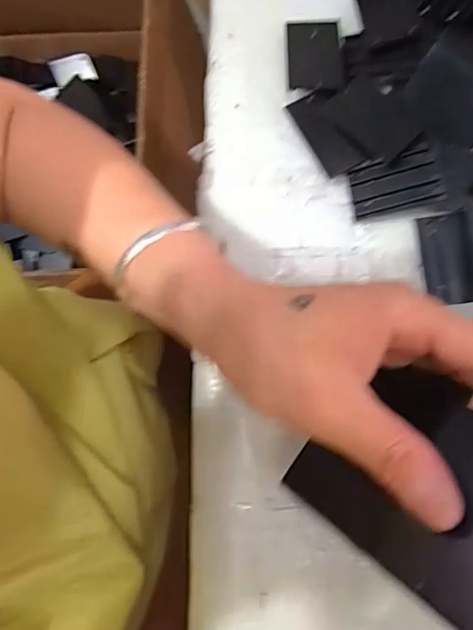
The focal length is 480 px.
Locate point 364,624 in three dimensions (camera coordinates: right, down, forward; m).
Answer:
(0.070, 0.161, 0.266)

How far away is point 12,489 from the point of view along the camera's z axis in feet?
0.760

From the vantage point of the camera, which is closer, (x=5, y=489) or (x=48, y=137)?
(x=5, y=489)

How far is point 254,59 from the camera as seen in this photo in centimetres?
30.4

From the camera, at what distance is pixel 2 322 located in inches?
12.54

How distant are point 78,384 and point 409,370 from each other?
0.223m

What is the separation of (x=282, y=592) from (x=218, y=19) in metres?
0.353

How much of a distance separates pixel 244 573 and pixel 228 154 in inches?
9.53

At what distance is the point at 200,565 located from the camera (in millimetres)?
281

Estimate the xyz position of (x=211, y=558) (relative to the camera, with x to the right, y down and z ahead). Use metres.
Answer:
(-0.010, 0.127, 0.281)

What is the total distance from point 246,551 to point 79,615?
9.5 cm

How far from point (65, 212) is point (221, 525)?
0.607 feet

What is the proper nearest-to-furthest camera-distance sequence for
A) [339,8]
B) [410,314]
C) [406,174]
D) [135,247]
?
1. [410,314]
2. [135,247]
3. [406,174]
4. [339,8]

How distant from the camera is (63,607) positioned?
29.1 cm

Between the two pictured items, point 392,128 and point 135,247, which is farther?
point 392,128

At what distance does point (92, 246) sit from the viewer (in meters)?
0.245

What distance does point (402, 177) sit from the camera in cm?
26.5

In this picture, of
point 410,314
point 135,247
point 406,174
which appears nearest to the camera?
point 410,314

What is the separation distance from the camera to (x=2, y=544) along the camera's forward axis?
22.0 cm

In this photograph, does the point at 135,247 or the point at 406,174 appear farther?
the point at 406,174

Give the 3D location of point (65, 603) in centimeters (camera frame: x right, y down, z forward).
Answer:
(-8.5, 14.8, 29.1)

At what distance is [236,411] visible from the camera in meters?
0.290

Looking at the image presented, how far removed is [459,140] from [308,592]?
26.5 centimetres
